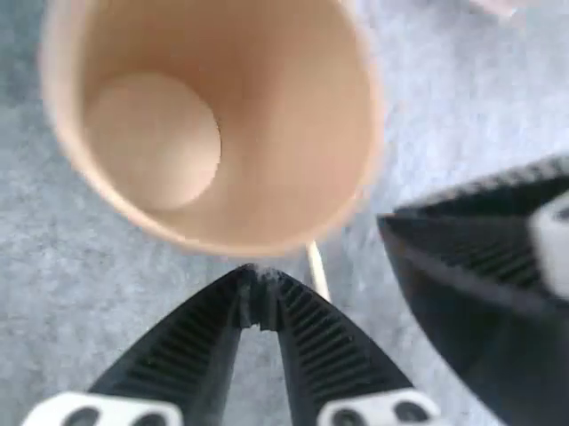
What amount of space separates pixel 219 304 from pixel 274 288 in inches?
0.71

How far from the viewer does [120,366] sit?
0.280 feet

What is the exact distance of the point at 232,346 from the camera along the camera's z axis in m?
0.108

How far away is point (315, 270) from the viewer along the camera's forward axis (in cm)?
20.9

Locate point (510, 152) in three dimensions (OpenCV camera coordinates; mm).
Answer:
(180, -45, 317)

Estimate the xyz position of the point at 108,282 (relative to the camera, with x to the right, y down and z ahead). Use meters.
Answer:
(-0.068, 0.029, 0.160)

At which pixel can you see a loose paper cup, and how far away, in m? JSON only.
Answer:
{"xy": [213, 125], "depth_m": 0.171}

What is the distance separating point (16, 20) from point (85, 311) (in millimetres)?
108

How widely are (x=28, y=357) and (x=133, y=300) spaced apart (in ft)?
0.131

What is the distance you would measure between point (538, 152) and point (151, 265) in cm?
33.3

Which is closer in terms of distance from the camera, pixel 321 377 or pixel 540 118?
pixel 321 377

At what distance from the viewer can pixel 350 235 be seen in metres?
0.222

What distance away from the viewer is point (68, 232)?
15.2cm

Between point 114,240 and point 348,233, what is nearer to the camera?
point 114,240

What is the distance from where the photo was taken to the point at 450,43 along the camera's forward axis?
0.275 metres

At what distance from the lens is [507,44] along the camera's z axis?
12.39 inches

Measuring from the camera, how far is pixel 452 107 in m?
0.275

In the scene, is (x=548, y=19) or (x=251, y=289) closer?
(x=251, y=289)
